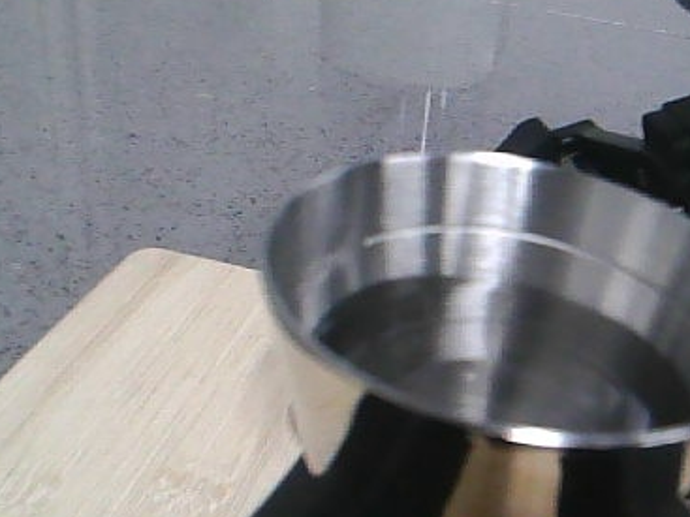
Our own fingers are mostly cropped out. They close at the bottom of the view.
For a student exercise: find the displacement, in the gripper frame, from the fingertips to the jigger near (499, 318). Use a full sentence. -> The displacement from the fingertips to the jigger near (499, 318) in the end-effector frame is 0.3 centimeters right, 2.5 centimeters up and 0.1 centimeters back.
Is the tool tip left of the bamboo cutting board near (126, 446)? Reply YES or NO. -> NO.
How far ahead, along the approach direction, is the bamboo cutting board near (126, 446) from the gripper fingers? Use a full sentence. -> In the pointing direction, the distance still to close between the jaws and the bamboo cutting board near (126, 446) is 11.6 centimeters.
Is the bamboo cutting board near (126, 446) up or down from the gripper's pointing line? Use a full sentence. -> To aim directly at the bamboo cutting board near (126, 446), the end effector must shift, in its own frame, down.
